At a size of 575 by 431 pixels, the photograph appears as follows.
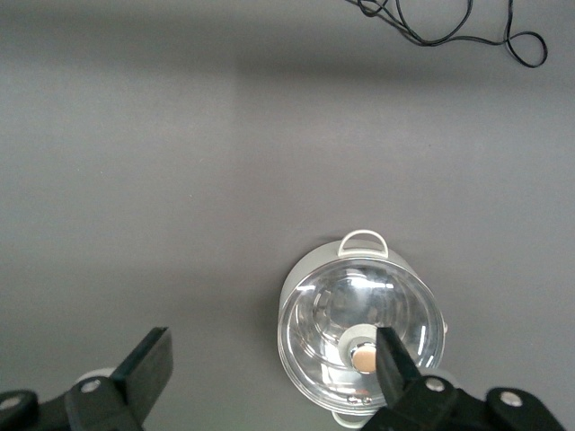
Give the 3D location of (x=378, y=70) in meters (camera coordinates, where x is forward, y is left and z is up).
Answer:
(0.580, -0.149, 0.246)

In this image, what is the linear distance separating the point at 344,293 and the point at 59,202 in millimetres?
536

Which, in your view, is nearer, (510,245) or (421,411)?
(421,411)

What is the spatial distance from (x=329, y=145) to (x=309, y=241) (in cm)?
17.1

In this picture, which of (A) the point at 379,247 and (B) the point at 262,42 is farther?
(B) the point at 262,42

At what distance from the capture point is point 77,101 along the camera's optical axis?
599 millimetres

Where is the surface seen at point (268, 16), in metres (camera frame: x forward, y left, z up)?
(0.575, 0.036, 0.334)

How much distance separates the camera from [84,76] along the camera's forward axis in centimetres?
59.4

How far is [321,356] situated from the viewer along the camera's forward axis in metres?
0.568

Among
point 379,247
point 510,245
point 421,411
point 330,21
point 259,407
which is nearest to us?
point 421,411

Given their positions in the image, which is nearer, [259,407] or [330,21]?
[330,21]

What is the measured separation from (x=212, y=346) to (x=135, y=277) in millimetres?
192

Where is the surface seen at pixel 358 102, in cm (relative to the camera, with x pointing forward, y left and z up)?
(58.8, -11.7, 19.3)

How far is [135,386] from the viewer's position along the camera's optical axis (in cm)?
11.9

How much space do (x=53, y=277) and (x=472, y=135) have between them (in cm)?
79.2

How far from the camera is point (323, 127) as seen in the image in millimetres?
594

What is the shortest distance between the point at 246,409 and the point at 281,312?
0.944ft

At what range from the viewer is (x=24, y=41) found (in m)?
0.589

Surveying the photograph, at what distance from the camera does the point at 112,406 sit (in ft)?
0.319

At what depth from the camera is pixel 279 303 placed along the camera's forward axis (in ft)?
1.935

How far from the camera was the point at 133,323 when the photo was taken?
25.43 inches

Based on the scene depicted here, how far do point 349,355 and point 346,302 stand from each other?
0.526 feet

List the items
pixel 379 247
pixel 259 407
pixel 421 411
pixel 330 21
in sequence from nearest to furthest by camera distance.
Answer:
pixel 421 411
pixel 379 247
pixel 330 21
pixel 259 407
